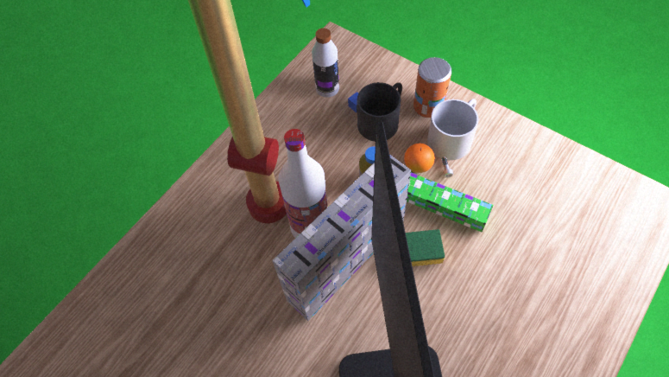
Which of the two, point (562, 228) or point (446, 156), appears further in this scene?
point (446, 156)

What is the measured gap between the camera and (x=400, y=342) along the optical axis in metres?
0.67

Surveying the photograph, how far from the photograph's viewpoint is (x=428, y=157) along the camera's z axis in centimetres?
109.2

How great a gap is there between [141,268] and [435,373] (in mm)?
570

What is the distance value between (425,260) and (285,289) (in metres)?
0.26

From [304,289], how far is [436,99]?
0.51m

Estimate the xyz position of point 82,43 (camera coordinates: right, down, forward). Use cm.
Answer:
(-117.5, -67.4, 261.4)

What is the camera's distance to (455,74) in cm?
243.3

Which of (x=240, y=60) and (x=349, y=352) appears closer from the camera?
(x=240, y=60)

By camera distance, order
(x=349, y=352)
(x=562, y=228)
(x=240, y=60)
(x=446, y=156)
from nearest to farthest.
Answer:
(x=240, y=60)
(x=349, y=352)
(x=562, y=228)
(x=446, y=156)

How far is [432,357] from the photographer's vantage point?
0.94 meters

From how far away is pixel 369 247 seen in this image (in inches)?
39.66

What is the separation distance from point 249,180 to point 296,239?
181mm

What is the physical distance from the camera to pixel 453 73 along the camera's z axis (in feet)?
7.99

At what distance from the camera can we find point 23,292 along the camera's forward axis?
79.45 inches

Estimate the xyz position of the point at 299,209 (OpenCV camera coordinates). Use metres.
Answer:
(-0.060, 0.036, 0.944)

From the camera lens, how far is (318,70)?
116.8 cm

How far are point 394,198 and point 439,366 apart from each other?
0.46m

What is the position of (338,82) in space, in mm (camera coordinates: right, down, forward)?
(9, -232, 1230)

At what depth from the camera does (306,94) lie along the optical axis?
1.24 metres

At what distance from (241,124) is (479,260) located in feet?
1.67

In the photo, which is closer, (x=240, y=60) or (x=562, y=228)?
(x=240, y=60)

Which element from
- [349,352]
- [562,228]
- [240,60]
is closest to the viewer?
[240,60]
